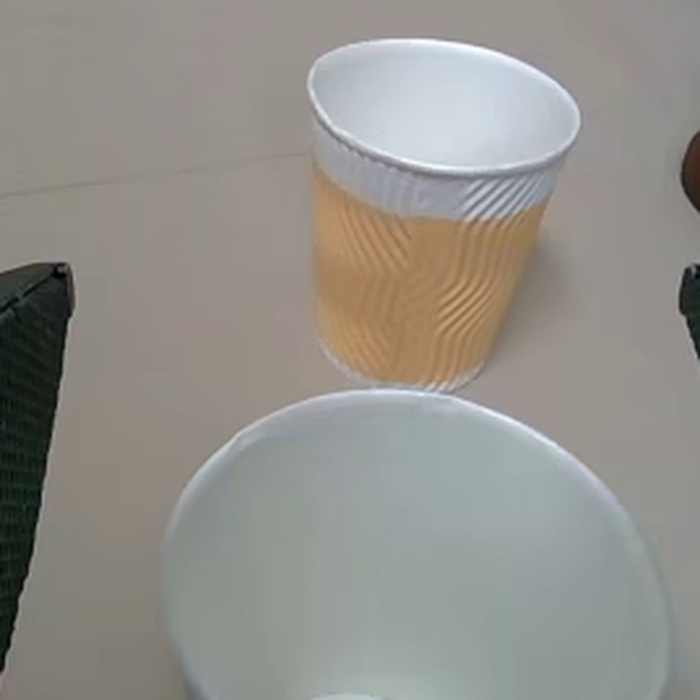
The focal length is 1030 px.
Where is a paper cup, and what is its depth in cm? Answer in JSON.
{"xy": [389, 688], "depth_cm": 20.5}
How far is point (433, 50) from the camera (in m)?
0.297
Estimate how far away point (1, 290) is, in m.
0.091
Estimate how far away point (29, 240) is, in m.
0.339
